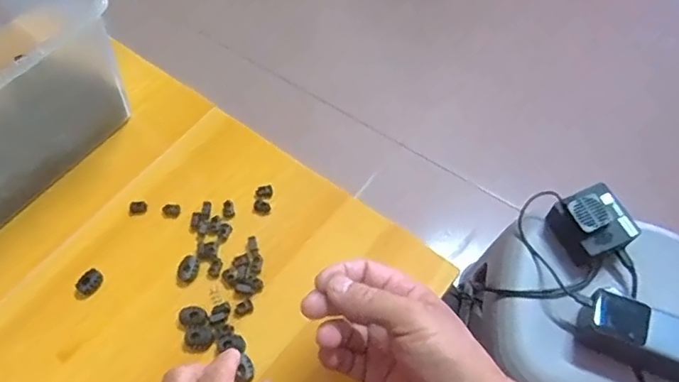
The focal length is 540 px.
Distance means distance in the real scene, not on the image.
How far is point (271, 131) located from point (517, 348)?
3.287 ft

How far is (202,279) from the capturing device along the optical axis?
46.8 cm

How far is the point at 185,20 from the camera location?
1.590m

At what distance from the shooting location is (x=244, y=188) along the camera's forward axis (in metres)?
0.508

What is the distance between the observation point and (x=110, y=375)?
17.72 inches

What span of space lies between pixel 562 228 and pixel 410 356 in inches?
16.05

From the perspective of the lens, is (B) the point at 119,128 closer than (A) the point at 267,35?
Yes

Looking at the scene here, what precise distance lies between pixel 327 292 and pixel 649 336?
0.404 m

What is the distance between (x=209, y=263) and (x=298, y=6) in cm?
118.9

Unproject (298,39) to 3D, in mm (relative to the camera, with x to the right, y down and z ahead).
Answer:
(-116, -431, 1547)

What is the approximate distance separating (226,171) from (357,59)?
112.5 cm

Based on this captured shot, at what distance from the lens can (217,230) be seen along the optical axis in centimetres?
48.8

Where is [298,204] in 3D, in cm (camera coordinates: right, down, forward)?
(-3.7, 1.3, 49.4)

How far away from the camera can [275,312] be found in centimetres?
45.2

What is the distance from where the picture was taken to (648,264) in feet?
2.173

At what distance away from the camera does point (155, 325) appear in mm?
464

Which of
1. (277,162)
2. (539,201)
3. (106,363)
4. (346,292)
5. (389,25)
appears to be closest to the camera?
(346,292)

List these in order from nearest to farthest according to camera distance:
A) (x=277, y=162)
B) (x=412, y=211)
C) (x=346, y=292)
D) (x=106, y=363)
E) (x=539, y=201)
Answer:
(x=346, y=292)
(x=106, y=363)
(x=277, y=162)
(x=539, y=201)
(x=412, y=211)

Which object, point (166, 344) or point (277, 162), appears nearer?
point (166, 344)

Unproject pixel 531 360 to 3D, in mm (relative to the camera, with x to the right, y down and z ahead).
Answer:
(220, 194, 622)

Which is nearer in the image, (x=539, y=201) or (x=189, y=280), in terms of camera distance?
(x=189, y=280)

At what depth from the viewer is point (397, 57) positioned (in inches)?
63.16

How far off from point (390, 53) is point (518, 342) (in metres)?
1.124
